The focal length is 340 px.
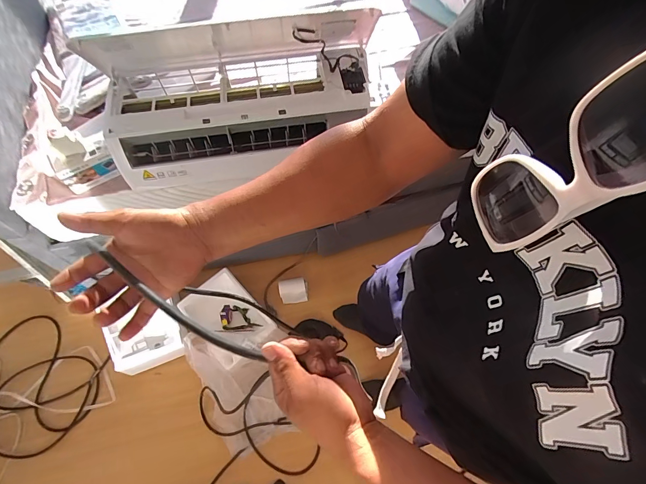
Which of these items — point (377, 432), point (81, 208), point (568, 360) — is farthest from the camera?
point (81, 208)

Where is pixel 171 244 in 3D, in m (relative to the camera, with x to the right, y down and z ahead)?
(-0.165, 0.002, 0.370)

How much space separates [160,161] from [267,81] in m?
0.407

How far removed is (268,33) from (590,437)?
0.989 meters

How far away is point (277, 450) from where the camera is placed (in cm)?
117.2

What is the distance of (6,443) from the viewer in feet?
3.892

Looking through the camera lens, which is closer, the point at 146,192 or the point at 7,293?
the point at 146,192

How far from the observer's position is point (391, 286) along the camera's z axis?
63.8cm

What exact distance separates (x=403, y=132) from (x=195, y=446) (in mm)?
1320

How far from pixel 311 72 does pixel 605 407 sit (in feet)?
3.619

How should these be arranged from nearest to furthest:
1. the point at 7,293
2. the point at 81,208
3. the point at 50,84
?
the point at 81,208 → the point at 50,84 → the point at 7,293

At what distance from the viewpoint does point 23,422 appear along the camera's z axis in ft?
3.987

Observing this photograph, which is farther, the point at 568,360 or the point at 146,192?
the point at 146,192

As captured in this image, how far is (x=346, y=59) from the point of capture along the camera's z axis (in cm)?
96.5

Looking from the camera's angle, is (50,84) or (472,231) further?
(50,84)

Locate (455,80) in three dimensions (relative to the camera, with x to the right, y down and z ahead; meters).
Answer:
(0.103, -0.126, 0.271)

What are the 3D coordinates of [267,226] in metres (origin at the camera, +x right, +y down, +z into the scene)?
(-0.064, -0.018, 0.393)

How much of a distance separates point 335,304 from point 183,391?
67.1cm

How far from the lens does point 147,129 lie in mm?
892

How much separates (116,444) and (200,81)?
4.114 feet

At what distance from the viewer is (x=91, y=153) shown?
95.4 centimetres

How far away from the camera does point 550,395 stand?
0.218 meters

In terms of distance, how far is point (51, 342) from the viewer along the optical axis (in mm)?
1350
